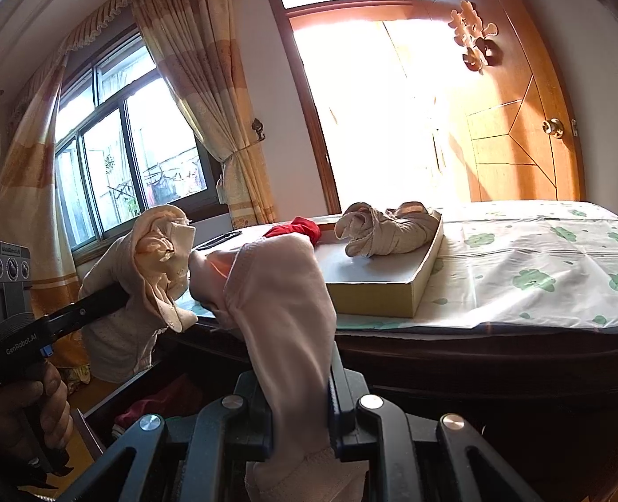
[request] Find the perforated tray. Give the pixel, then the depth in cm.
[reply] No perforated tray in view.
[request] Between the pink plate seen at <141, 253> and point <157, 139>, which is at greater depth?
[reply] No pink plate in this image.
[request] Give a pixel on the open drawer, and its distance along the optical axis in cm.
[reply] <152, 399>, 27.6 cm
[request] I'd like the distance from the camera to point <407, 133>. Use cm.
[reply] 249.4 cm.
